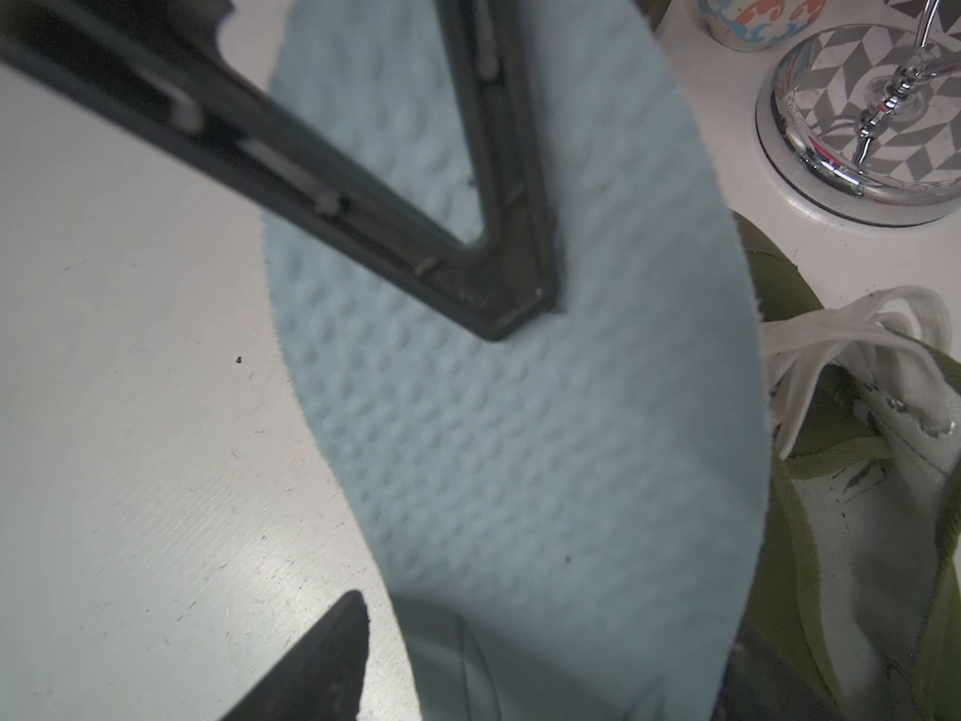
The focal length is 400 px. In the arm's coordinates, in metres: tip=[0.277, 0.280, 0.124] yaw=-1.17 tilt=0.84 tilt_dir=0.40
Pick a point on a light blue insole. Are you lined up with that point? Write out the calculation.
Light blue insole: pixel (515, 437)
Spot straight below the gripper: (493, 570)
Gap right in the image ~ 0.001 m
Gap up in the image ~ 0.027 m
Image right, in the arm's axes = (cos(yaw), sin(yaw)) = (cos(-1.17), sin(-1.17)) = (0.390, -0.921)
Image up, in the arm's axes = (-sin(yaw), cos(yaw)) = (0.921, 0.390)
Move = gap right * image right + gap up * image up = 0.001 * (0.390, -0.921) + 0.027 * (0.921, 0.390) = (0.025, 0.010) m
New position = tip + move = (0.277, 0.280) + (0.025, 0.010) = (0.302, 0.290) m
Distance to move = sqrt(0.025**2 + 0.010**2) = 0.027 m
Lined up (within 0.02 m)? 0.027 >= 0.02, so no
